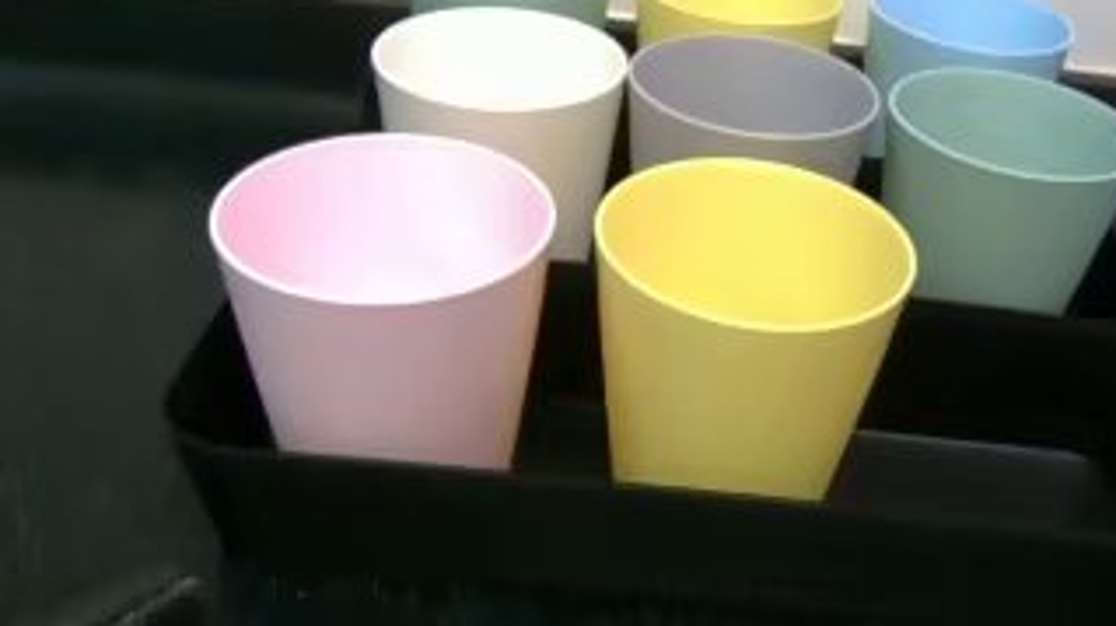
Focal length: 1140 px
> To grab the green cup near [977, 180] from the side while staying clear of the yellow cup near [760, 267], approach from its right or left side, camera's view?
right
> Which vertical edge of the frame is the closest one to the green cup near [977, 180], right or left?
right
> Where should a text box go to avoid covering the pink cup near [379, 225], left or right?
right
> To find the yellow cup near [760, 267] in the image after spotting the pink cup near [379, 225], should I look right or left?
right
